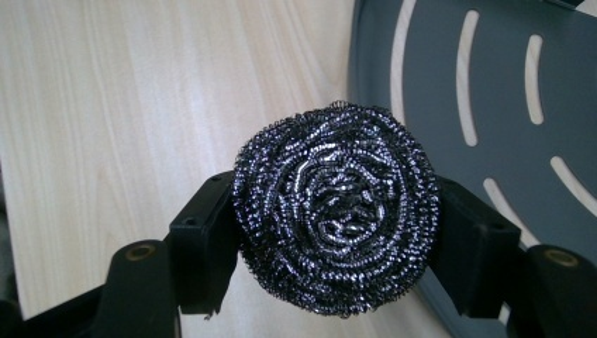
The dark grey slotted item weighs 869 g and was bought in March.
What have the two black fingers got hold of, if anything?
They are holding a round, shiny steel-wool scourer.
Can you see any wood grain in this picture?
Yes, you can.
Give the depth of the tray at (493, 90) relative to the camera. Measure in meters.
approx. 0.185 m
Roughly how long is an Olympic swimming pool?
50 metres
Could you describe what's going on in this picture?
A black two-fingered gripper holds a round, shiny metal scourer above a pale wooden surface. On the right is a dark grey tray-like object with long, rounded slots cut through it.
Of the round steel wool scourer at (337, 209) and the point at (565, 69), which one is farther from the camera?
the point at (565, 69)
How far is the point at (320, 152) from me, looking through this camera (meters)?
approx. 0.065 m
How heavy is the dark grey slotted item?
869 g
